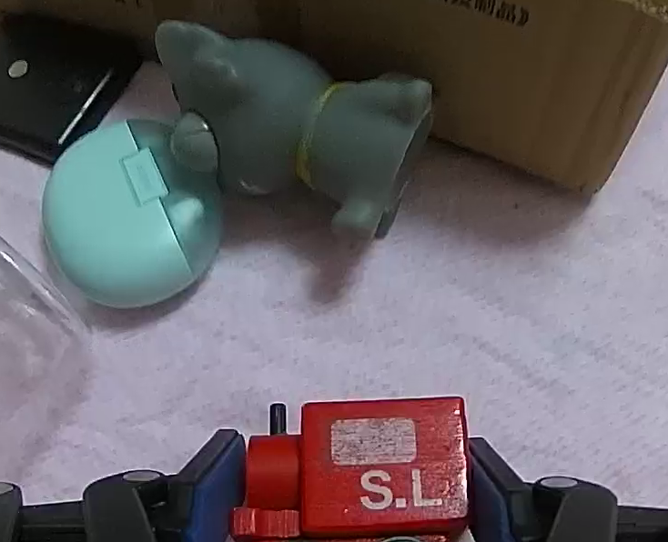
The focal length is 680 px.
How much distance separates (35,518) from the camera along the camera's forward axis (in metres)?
0.089

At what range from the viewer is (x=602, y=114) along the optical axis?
0.164 m

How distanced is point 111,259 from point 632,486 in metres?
0.150

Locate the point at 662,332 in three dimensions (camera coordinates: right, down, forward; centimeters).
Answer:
(9.6, 1.7, 18.1)

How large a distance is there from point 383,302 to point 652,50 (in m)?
0.098

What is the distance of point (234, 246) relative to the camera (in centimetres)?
19.4

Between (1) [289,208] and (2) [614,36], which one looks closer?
(2) [614,36]

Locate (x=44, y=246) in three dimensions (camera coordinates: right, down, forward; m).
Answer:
(-0.089, -0.008, 0.195)

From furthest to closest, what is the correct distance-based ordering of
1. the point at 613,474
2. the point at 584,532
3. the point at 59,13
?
the point at 59,13, the point at 613,474, the point at 584,532

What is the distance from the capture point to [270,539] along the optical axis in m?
0.121

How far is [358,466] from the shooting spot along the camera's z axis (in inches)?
4.92

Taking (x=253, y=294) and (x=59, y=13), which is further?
(x=59, y=13)

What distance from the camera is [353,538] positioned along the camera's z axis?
0.398ft

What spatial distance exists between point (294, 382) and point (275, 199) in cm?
5.7

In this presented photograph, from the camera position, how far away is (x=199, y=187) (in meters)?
0.181

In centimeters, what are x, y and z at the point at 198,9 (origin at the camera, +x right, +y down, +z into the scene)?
(-4.2, -8.1, 19.5)

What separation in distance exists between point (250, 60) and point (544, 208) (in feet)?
0.321

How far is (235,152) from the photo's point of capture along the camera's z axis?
0.558ft

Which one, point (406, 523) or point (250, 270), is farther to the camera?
point (250, 270)

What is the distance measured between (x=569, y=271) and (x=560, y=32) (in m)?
0.073

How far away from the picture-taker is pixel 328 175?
0.169m

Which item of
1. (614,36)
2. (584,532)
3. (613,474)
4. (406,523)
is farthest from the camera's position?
(613,474)

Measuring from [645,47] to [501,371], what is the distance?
0.301ft
